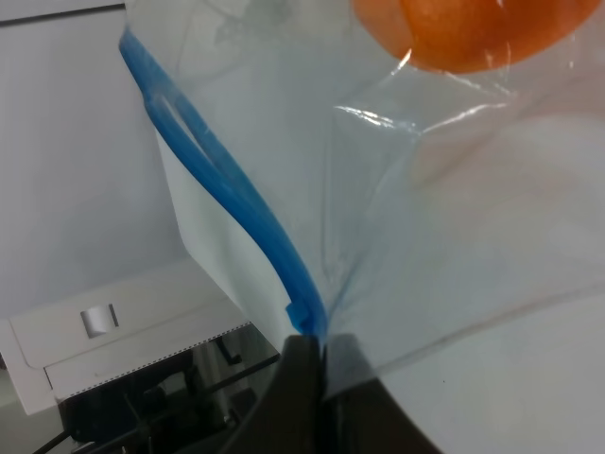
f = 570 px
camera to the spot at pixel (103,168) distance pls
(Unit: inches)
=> 31.9
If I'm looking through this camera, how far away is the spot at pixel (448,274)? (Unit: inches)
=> 11.3
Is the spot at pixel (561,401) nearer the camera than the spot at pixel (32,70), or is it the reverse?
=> spot at pixel (561,401)
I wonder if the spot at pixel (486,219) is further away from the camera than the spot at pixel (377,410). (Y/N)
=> Y
